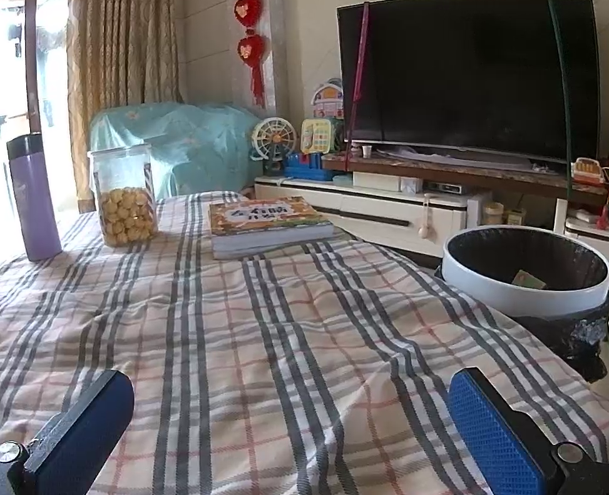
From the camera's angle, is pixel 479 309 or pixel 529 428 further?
pixel 479 309

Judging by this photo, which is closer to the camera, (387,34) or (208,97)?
(387,34)

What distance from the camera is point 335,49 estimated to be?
6.415 feet

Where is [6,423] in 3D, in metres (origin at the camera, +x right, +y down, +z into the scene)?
(-0.203, 0.119, 0.185)

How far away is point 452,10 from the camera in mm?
1328

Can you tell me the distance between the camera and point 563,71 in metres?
1.099

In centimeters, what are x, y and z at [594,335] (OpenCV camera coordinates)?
(26.4, 7.6, 27.0)

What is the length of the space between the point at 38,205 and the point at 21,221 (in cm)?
3.9

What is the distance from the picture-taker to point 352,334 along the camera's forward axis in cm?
30.2

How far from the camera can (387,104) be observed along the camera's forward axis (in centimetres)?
168.3

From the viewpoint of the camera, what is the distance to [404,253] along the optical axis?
165.2cm

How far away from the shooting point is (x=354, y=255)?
0.434m

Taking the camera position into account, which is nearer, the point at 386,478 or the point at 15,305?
the point at 386,478

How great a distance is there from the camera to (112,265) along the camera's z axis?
0.459 metres

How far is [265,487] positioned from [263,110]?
2.328 metres

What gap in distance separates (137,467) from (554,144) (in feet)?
5.270

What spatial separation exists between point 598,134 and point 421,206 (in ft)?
2.695

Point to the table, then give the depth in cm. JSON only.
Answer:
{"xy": [281, 351], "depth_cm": 28.1}
